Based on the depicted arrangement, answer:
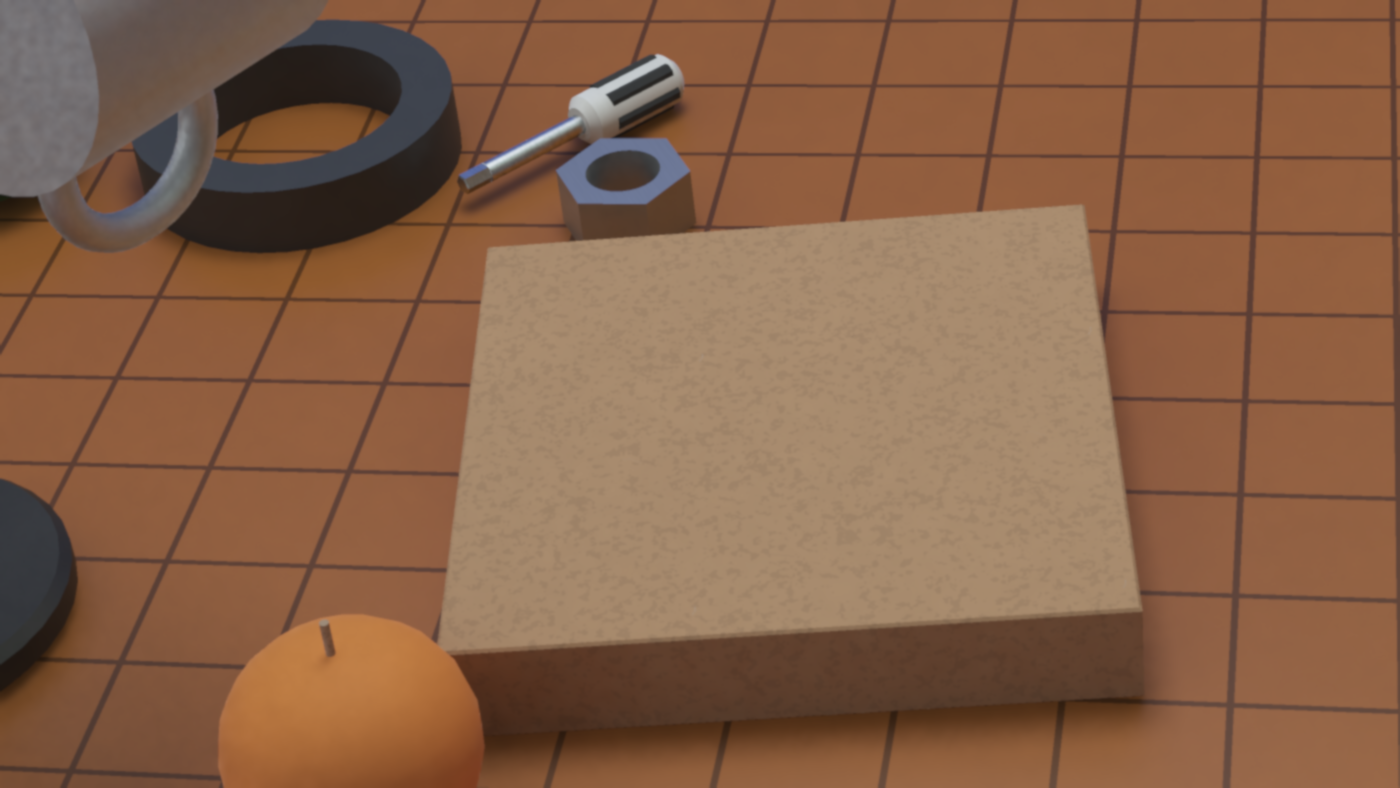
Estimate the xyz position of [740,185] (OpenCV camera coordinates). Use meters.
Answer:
(0.013, -0.069, 1.047)

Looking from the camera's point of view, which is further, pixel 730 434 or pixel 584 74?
pixel 584 74

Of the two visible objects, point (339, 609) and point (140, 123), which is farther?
point (339, 609)

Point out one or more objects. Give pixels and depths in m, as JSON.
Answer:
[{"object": "box", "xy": [792, 477], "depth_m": 0.870}, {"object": "screwdriver", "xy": [594, 116], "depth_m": 1.063}]

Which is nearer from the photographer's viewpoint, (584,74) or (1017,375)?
(1017,375)

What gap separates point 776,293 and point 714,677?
15.4 centimetres

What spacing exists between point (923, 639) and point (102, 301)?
0.341m

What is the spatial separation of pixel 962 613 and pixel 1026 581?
2.0 cm

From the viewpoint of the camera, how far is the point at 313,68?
1.107 m

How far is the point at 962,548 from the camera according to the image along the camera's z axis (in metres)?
0.839

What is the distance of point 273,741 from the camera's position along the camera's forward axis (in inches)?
30.41

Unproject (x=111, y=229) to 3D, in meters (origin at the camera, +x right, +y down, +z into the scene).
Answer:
(-0.145, -0.041, 0.781)

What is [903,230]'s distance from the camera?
0.961 meters

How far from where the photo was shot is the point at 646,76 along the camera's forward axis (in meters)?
1.073

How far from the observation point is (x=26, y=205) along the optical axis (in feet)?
3.547

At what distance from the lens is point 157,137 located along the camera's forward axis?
1.062 metres

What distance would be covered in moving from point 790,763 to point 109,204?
0.374 meters

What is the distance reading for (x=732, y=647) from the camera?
2.700 ft
